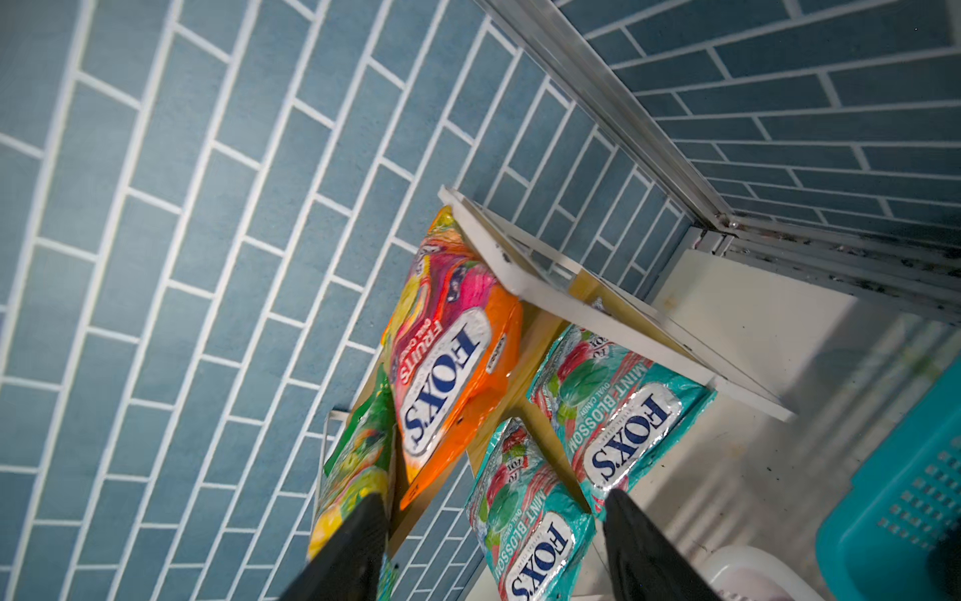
Imagine walking toward the camera from a point far beyond both objects along its line of sight. Which would you reach second, the orange candy packet seen at (452, 334) or the teal packet seen at (532, 527)?
Options: the teal packet | the orange candy packet

the orange candy packet

In a camera frame with z pointing forward, is the z-offset from the teal packet seen at (532, 527) to the orange candy packet seen at (452, 334) negative or positive?
Options: positive | negative

negative

